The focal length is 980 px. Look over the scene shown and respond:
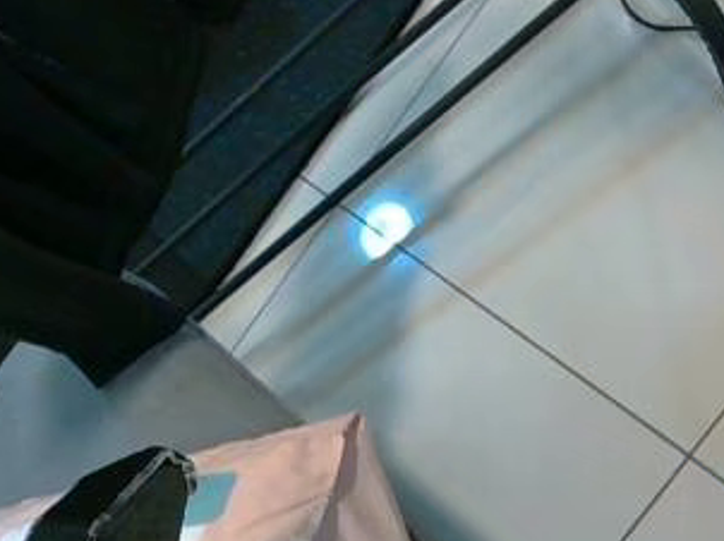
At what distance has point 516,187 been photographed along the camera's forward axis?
103.8 centimetres

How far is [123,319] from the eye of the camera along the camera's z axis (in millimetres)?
810

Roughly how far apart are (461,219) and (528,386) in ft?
0.722

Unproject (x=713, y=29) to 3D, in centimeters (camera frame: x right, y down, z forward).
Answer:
(30.0, -20.6, 85.2)

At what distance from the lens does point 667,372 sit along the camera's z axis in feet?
2.824

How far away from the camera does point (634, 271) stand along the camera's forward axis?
91.9 centimetres

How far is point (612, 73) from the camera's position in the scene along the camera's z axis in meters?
1.035

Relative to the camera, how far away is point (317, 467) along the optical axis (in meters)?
0.492

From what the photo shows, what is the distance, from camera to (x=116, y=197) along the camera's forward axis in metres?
0.860

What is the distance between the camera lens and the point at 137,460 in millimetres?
108

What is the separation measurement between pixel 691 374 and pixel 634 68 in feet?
1.133

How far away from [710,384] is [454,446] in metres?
0.248

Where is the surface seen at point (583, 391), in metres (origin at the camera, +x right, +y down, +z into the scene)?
(0.203, 0.112, 0.892)

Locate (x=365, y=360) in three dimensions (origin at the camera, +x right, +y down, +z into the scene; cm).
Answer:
(0.2, 9.6, 103.8)

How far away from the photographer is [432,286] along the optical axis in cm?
103.9
